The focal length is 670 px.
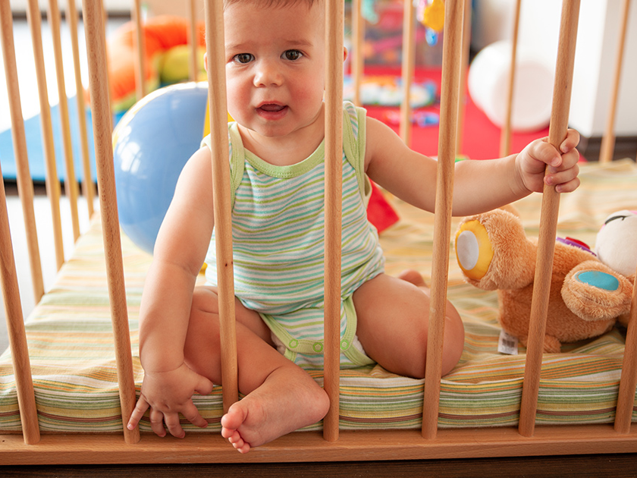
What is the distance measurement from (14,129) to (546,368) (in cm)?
80

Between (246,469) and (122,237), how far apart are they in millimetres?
677

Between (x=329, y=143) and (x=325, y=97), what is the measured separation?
4cm

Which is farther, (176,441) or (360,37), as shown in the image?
(360,37)

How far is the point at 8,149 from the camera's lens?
6.87 ft

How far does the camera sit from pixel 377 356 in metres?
0.86

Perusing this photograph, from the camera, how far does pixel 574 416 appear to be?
814 millimetres

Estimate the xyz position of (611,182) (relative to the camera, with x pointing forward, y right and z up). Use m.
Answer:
(1.49, 0.65, 0.12)

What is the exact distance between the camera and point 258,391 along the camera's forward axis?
28.7 inches

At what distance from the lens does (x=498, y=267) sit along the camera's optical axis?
2.83 feet

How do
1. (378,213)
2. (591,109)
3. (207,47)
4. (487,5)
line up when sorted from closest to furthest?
(207,47) < (378,213) < (591,109) < (487,5)

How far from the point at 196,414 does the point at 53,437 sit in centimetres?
18

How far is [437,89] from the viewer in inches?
126

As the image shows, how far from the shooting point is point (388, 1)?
12.1ft

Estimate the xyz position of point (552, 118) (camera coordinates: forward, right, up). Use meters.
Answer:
(0.65, 0.23, 0.12)

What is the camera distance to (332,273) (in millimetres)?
682

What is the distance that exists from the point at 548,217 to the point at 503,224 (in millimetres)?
193

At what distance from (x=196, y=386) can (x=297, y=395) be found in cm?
11

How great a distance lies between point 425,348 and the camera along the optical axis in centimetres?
82

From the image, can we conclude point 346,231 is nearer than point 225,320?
No

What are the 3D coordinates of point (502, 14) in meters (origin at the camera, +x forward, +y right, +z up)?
(3.47, 0.95, 1.15)

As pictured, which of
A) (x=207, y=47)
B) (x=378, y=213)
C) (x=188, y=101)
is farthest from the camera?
(x=378, y=213)
